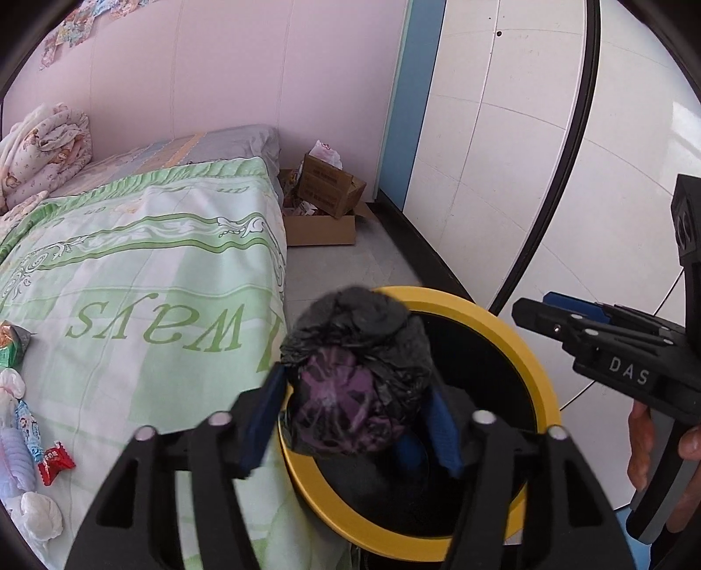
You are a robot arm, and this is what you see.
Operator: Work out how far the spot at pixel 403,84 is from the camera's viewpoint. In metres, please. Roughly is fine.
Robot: 1.06 m
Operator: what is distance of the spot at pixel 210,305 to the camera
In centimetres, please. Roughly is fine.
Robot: 24 cm
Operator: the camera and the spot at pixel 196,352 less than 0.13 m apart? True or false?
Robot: False
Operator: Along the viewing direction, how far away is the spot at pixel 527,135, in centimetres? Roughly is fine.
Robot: 52 cm
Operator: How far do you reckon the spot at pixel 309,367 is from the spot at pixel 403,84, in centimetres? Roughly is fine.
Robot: 152 cm
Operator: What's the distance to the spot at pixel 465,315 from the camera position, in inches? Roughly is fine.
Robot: 11 in
